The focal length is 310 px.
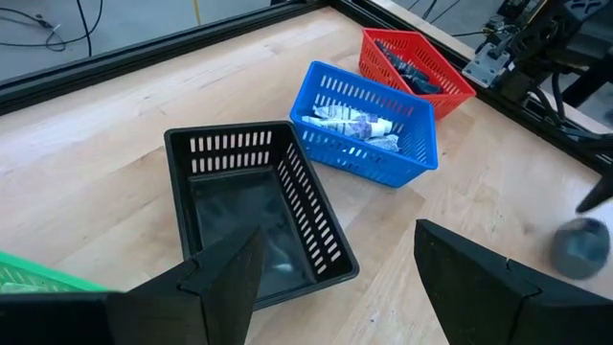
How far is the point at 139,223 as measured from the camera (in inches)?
10.00

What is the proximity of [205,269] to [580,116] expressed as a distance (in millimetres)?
749

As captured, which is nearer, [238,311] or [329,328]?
[238,311]

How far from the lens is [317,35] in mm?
513

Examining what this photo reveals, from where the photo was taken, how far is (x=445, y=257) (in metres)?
0.085

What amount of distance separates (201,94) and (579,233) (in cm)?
44.8

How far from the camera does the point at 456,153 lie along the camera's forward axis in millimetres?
417

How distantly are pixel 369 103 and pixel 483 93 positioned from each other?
267 millimetres

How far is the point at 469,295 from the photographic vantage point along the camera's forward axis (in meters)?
0.074

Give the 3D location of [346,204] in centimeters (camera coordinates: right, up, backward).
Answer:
(3.8, -2.9, -31.9)

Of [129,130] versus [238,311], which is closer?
[238,311]

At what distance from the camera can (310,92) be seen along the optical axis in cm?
37.0

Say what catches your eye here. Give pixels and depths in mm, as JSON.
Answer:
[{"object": "black basket", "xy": [255, 216], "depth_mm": 282}]

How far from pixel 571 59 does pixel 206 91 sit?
493mm

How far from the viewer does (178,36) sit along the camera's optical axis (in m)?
0.392

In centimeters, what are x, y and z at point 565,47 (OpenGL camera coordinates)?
(34.8, 17.4, -41.6)

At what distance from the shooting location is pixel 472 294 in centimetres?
7.3

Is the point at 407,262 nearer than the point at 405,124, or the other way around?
the point at 407,262
